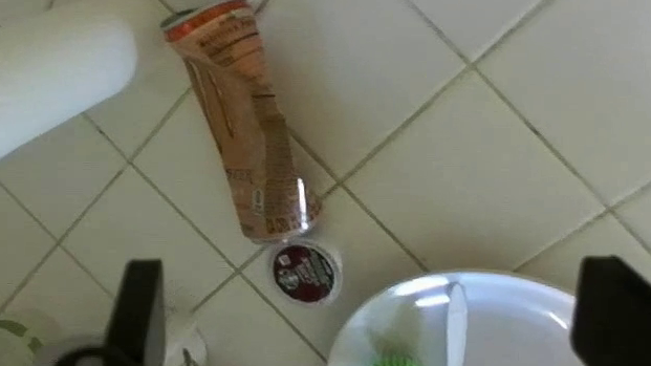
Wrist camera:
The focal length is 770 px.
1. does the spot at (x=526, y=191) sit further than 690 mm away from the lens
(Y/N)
N
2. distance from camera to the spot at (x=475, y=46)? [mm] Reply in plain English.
The spot at (x=475, y=46) sits about 445 mm away.
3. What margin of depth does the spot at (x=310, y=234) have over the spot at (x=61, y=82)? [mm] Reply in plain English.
The spot at (x=310, y=234) sits 96 mm further back.
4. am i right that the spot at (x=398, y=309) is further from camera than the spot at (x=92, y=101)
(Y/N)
Y
